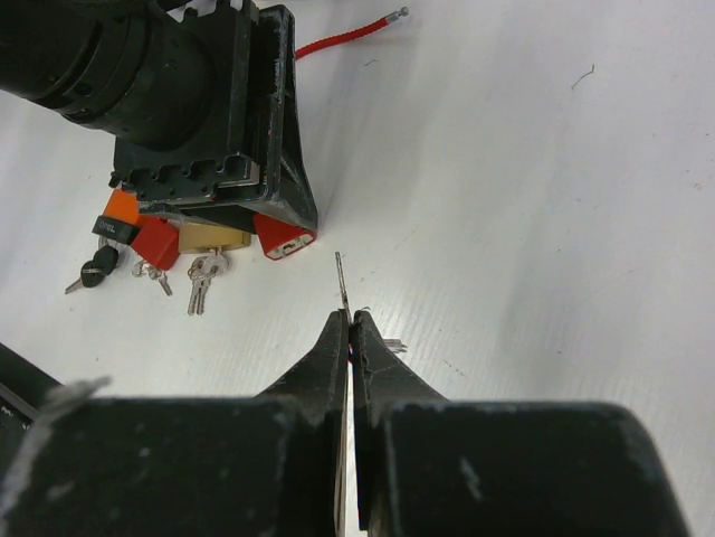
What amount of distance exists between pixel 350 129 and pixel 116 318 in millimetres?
241

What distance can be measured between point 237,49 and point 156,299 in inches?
8.54

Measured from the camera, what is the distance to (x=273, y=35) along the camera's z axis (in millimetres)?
210

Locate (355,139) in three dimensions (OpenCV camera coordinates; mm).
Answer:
(-1, -88, 292)

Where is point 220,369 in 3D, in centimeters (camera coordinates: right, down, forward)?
(-9.5, 6.9, 30.2)

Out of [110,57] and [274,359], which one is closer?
[110,57]

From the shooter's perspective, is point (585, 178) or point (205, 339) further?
point (205, 339)

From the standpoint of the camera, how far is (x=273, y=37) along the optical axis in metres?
0.210

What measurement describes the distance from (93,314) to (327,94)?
0.265 meters

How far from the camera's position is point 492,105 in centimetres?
25.8

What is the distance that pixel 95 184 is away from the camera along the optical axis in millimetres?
396

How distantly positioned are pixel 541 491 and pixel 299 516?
0.022m

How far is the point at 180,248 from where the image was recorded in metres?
0.319

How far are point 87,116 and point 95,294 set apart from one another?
250 millimetres

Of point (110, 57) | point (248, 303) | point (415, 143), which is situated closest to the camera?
point (110, 57)

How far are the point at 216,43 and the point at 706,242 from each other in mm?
245

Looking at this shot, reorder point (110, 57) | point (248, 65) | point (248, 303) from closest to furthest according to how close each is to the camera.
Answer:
point (110, 57) < point (248, 65) < point (248, 303)

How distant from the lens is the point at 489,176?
0.251 metres

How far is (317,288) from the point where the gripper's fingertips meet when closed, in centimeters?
13.5

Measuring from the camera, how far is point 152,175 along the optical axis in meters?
0.205

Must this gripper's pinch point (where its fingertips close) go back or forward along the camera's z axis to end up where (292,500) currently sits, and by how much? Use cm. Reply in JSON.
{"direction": "back", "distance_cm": 11.5}

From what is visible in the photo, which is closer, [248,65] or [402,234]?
[248,65]

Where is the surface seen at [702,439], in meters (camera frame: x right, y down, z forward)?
(0.153, 0.075, 0.192)

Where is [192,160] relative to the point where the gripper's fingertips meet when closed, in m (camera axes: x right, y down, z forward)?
(-0.072, -0.066, 0.045)

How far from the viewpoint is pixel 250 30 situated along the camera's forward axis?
19.7cm

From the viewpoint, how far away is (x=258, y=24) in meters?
0.210

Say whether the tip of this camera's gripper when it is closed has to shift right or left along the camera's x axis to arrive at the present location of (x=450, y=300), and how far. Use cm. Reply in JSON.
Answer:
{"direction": "right", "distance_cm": 5.5}
